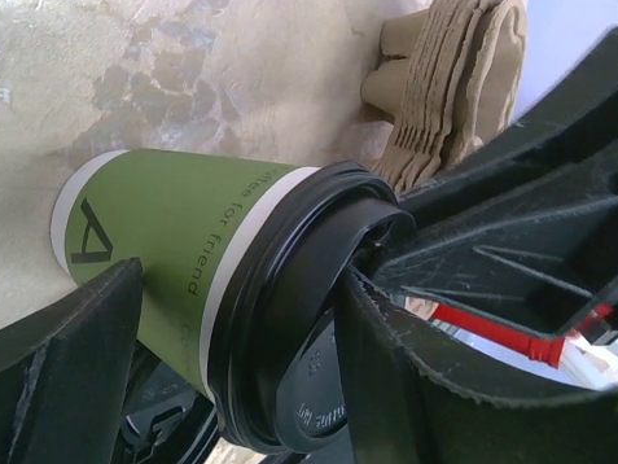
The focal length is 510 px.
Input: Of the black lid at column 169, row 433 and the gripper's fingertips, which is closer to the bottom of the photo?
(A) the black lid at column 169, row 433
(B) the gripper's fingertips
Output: A
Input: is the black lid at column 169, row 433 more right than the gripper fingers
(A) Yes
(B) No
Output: B
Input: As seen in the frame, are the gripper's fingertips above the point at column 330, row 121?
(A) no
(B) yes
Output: A
